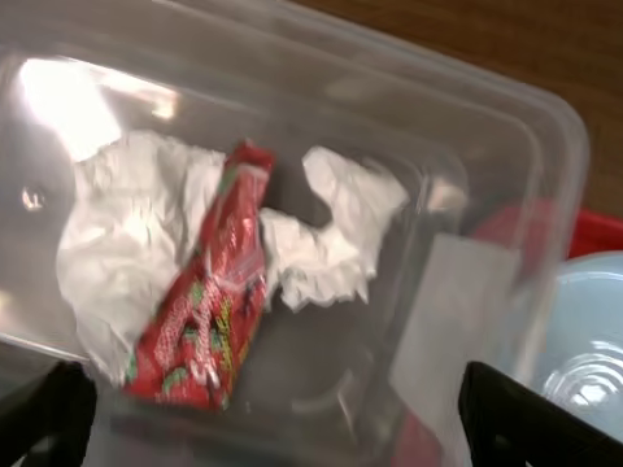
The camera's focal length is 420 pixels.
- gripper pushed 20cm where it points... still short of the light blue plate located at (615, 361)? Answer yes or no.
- No
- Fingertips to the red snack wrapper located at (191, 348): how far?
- 12.9cm
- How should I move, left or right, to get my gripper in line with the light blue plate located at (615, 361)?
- Right
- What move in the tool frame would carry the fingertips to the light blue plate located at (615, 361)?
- 20.0cm right; 10.3cm down; 11.7cm forward
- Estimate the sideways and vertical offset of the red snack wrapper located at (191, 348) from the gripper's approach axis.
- 4.3cm left; 7.4cm down
